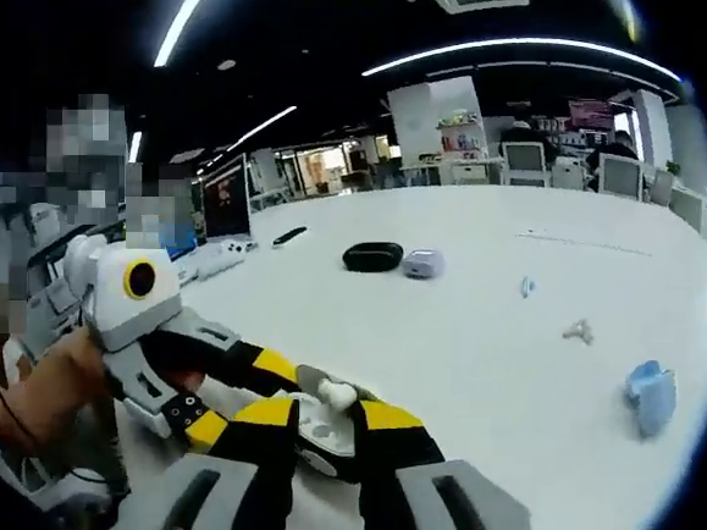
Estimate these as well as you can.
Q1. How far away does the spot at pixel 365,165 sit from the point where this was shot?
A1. 215.4 in

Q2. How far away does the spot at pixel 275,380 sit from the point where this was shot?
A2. 5.6 in

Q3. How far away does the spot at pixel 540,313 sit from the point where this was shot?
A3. 7.8 in

